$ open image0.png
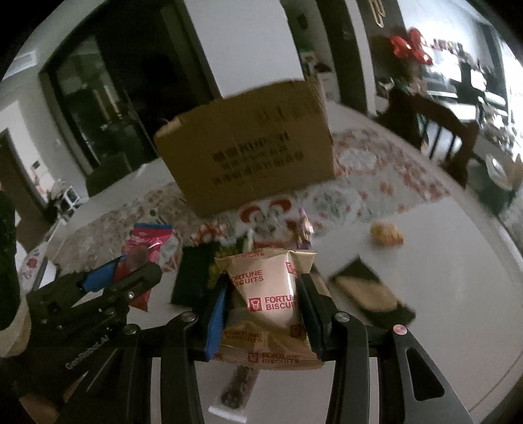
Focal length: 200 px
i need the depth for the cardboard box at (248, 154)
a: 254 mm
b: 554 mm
a: 254 mm
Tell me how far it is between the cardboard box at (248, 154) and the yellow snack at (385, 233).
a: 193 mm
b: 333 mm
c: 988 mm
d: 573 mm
a: 193 mm
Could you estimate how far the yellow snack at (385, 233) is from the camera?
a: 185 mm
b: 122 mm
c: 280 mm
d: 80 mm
a: 185 mm
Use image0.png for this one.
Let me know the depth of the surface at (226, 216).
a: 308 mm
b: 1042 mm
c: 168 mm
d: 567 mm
a: 308 mm
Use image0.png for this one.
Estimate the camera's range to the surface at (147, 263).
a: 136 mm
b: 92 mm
a: 136 mm
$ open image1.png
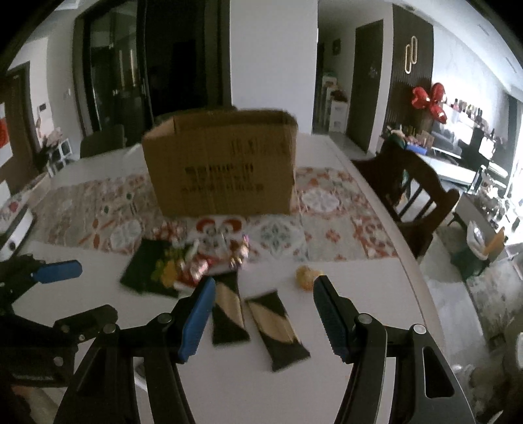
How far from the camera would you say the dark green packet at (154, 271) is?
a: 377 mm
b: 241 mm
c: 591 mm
b: 241 mm
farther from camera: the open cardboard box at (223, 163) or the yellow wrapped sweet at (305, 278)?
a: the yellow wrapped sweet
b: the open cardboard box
b: the open cardboard box
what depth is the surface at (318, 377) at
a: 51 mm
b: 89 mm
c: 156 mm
c: 156 mm
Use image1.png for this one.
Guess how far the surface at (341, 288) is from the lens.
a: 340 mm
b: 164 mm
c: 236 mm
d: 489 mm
c: 236 mm
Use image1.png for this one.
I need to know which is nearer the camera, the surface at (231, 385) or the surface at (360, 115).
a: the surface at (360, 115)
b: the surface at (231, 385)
b: the surface at (231, 385)
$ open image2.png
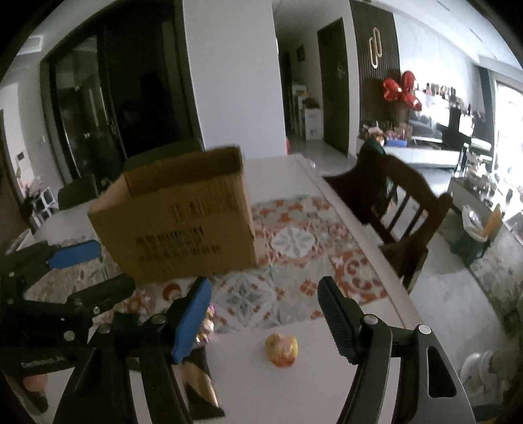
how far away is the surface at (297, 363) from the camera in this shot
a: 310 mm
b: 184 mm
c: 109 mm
b: 184 mm
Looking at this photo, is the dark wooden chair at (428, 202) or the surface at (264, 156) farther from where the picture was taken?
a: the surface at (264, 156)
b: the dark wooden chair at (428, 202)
a: the surface at (264, 156)
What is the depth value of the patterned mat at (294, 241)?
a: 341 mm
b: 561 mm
a: 341 mm
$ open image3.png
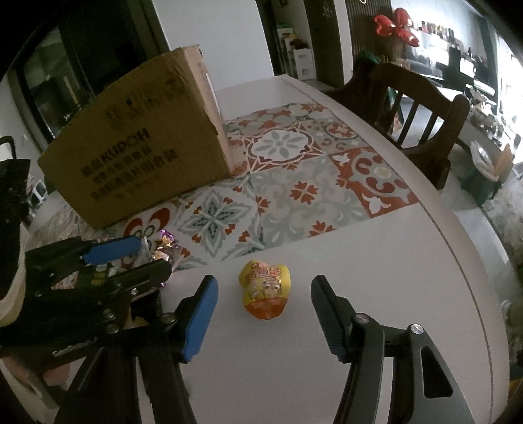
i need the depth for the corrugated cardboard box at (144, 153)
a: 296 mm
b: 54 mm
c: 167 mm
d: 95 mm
c: 167 mm
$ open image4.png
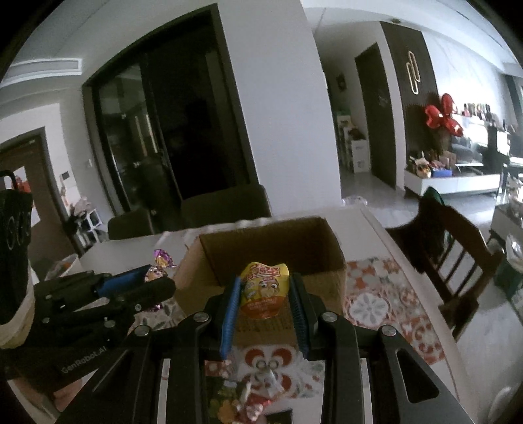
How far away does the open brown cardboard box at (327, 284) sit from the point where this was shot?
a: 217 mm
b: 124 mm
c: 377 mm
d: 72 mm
a: 217 mm
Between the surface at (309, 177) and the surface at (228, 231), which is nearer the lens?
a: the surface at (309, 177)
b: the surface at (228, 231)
b: the surface at (228, 231)
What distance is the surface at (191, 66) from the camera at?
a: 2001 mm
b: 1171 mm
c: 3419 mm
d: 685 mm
b: 1171 mm
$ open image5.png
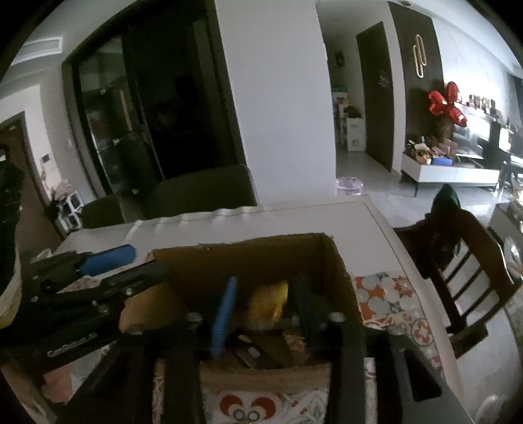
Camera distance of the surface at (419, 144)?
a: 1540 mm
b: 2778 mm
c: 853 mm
a: 1540 mm
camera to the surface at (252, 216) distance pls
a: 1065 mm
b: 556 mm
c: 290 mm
b: 556 mm
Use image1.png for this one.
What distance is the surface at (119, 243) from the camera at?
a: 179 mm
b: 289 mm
b: 289 mm
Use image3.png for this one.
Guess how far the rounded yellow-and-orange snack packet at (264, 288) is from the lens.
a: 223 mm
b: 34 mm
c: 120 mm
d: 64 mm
c: 120 mm
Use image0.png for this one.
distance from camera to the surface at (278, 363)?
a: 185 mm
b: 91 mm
b: 91 mm
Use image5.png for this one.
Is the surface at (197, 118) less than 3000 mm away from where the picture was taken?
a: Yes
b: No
a: Yes
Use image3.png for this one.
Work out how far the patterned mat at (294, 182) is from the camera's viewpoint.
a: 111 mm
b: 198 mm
b: 198 mm
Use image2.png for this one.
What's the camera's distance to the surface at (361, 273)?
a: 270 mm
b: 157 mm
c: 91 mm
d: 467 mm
a: 270 mm
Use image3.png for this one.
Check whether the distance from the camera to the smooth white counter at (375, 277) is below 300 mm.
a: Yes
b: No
a: Yes
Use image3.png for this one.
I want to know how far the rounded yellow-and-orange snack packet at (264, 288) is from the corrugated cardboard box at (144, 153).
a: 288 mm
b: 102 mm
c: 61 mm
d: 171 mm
d: 171 mm
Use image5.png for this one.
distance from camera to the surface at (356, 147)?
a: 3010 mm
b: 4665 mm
a: 3010 mm
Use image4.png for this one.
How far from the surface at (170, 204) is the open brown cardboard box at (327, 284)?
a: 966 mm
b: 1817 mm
b: 1817 mm
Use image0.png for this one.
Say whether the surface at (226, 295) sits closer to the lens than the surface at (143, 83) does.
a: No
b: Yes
b: Yes
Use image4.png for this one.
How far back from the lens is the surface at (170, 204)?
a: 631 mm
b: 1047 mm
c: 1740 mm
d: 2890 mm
c: 1740 mm
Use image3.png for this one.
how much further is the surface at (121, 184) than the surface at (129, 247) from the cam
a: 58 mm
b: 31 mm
b: 31 mm
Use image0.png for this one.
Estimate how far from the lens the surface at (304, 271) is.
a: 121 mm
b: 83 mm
a: 121 mm
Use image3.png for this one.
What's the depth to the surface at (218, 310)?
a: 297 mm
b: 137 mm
b: 137 mm
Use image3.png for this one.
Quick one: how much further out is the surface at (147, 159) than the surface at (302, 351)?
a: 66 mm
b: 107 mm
a: 66 mm
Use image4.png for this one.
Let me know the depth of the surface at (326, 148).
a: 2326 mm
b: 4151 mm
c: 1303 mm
c: 1303 mm
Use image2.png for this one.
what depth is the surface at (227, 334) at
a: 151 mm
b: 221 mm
b: 221 mm
